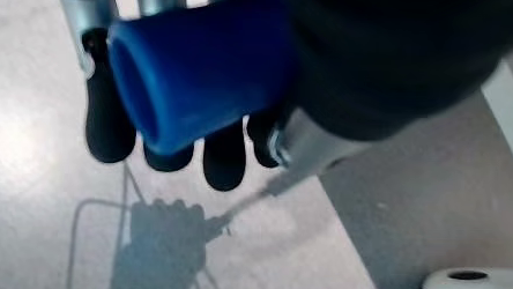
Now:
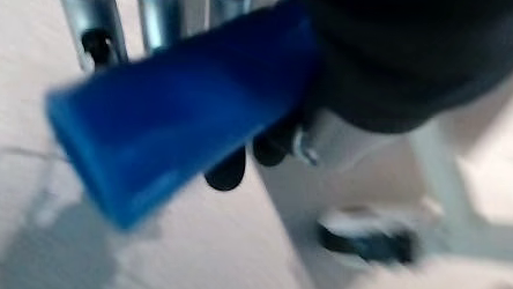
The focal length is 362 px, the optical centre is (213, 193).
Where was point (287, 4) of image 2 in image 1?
on the gripper
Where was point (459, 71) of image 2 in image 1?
on the gripper
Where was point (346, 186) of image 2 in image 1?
[452, 248]
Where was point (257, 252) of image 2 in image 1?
out of view
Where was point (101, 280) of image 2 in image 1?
out of view
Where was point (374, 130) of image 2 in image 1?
on the gripper
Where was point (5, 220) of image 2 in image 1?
[97, 266]
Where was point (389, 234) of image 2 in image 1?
out of view
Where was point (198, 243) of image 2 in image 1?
out of view
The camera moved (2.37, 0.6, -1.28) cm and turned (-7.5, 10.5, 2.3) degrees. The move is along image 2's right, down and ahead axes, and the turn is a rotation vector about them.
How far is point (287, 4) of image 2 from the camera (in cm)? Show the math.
In image 1: it moves with the camera, so can't triangulate
Depth ~ 10.1 cm
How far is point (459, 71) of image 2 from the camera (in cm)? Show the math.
In image 1: it moves with the camera, so can't triangulate
Depth ~ 6.6 cm
